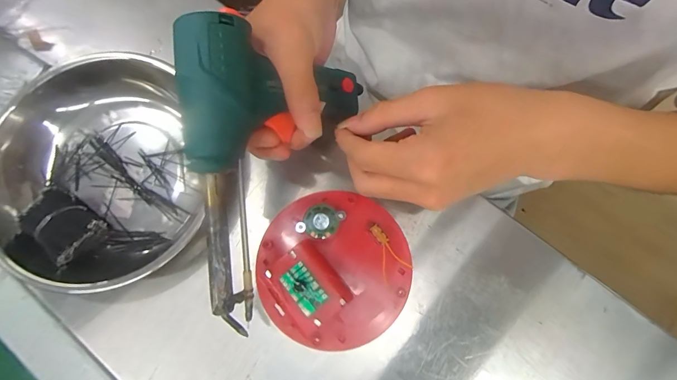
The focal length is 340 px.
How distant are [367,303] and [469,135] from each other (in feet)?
0.509

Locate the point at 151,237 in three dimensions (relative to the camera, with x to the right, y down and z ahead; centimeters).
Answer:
(-15.9, 4.0, 28.8)

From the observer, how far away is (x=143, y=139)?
0.304m

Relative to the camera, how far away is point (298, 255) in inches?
10.33

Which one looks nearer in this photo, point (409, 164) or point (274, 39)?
point (409, 164)

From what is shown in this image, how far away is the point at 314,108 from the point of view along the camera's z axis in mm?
225

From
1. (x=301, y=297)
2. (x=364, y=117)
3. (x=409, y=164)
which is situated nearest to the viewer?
(x=409, y=164)

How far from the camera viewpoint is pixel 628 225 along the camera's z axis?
1215 millimetres

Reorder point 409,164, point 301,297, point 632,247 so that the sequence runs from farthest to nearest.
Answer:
point 632,247 > point 301,297 > point 409,164

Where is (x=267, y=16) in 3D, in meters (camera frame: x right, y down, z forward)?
(-0.046, -0.114, 0.222)

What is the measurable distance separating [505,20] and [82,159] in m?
0.368

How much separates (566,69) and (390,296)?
0.221 meters

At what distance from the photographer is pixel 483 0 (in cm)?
24.5

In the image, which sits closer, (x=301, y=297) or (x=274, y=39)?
(x=274, y=39)

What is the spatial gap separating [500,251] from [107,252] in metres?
1.345

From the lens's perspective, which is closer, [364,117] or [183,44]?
[183,44]

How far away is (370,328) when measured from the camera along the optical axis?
0.267m

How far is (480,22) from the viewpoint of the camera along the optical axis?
0.268m

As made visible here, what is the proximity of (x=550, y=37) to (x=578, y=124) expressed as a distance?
8.0 centimetres

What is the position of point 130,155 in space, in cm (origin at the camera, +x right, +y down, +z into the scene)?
(-18.4, -3.0, 30.1)

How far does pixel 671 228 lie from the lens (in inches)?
45.01

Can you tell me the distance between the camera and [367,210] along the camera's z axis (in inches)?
11.15

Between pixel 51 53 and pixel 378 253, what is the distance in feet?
1.216
